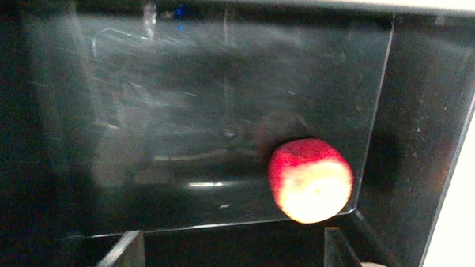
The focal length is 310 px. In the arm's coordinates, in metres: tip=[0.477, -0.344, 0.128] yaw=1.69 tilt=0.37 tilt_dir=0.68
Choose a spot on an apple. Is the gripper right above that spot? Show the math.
Apple: pixel (310, 174)
Going straight down, the gripper lands at: (214, 131)
Offset right in the image ≈ 0.074 m
Offset up in the image ≈ -0.022 m
Image right, in the arm's axes = (cos(yaw), sin(yaw)) = (cos(1.69), sin(1.69)) = (-0.119, 0.993)
Image up, in the arm's axes = (-sin(yaw), cos(yaw)) = (-0.993, -0.119)
Move = offset right × image right + offset up × image up = 0.074 × (-0.119, 0.993) + (-0.022) × (-0.993, -0.119) = (0.013, 0.076) m
Goal = tip + move = (0.477, -0.344) + (0.013, 0.076) = (0.490, -0.268) m
Length of the move = √(0.013² + 0.076²) = 0.077 m
Lined up (within 0.02 m)? 0.077 ≥ 0.02, so no
